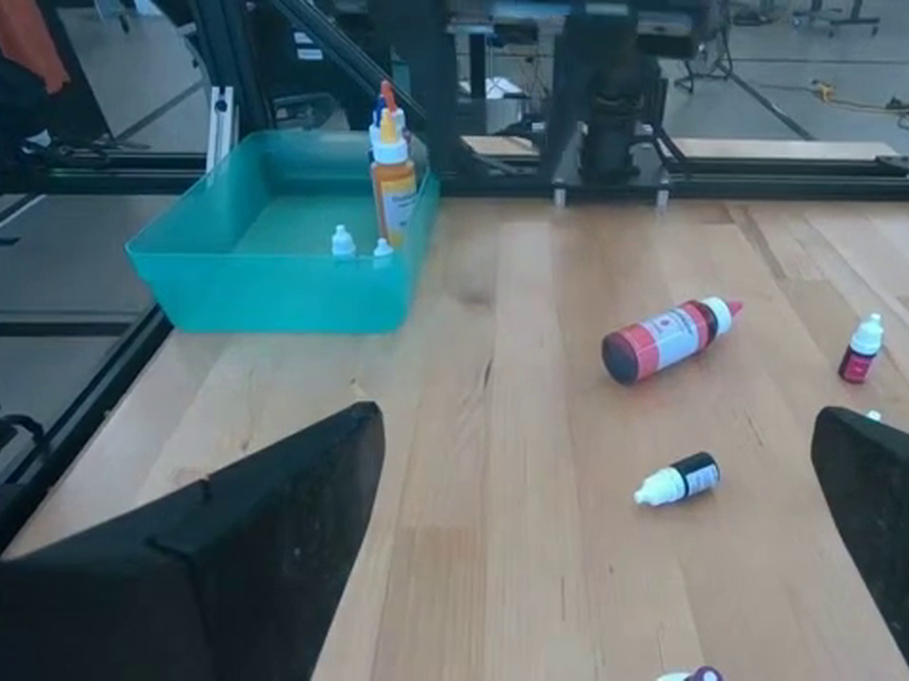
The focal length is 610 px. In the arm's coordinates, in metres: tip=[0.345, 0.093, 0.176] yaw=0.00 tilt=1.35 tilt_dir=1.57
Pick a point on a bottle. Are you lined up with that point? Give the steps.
Bottle: pixel (658, 341)
Going straight down, the gripper lands: below the picture
Error right in the picture ≈ 0.063 m
Error up in the picture ≈ 0.251 m
Picture right, in the arm's axes = (cos(yaw), sin(yaw)) = (cos(0.00), sin(0.00)) = (1.000, 0.000)
Picture up, in the arm's axes = (-sin(yaw), cos(yaw)) = (0.000, 1.000)
Move = error right × picture right + error up × picture up = 0.063 × (1.000, 0.000) + 0.251 × (0.000, 1.000) = (0.063, 0.251) m
New position = tip + move = (0.345, 0.093) + (0.063, 0.251) = (0.408, 0.344) m
Length of the move = √(0.063² + 0.251²) = 0.259 m
Lined up (within 0.02 m)? 0.259 ≥ 0.02, so no
